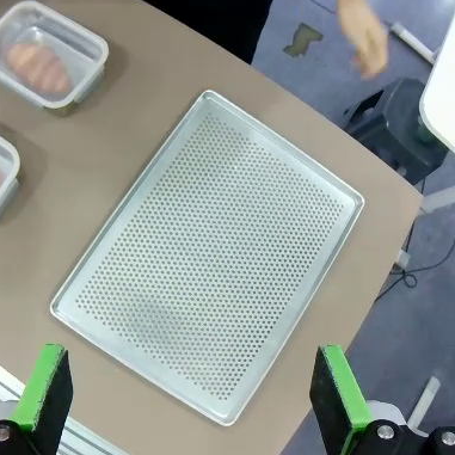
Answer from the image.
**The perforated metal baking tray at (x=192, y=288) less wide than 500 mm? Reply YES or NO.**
YES.

